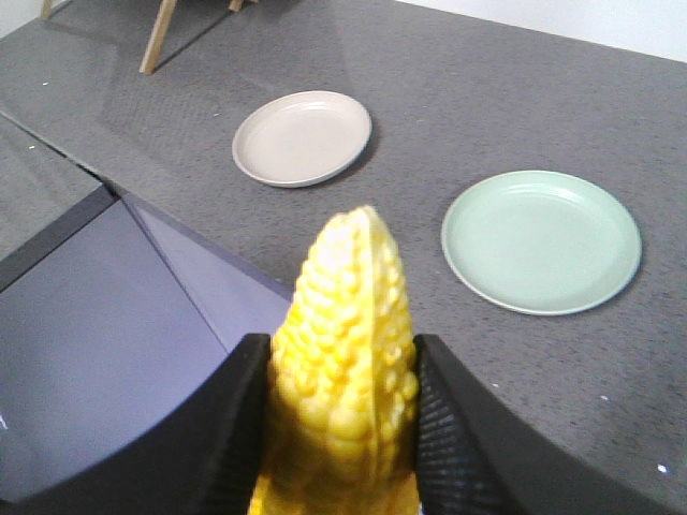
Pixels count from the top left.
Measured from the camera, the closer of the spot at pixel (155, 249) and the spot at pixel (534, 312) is the spot at pixel (534, 312).
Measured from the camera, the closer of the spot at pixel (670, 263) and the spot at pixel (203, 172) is the spot at pixel (670, 263).
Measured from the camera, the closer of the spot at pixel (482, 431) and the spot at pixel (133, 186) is the spot at pixel (482, 431).
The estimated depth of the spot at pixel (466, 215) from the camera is 24.7 inches.
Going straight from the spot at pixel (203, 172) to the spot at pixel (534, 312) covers 19.8 inches.
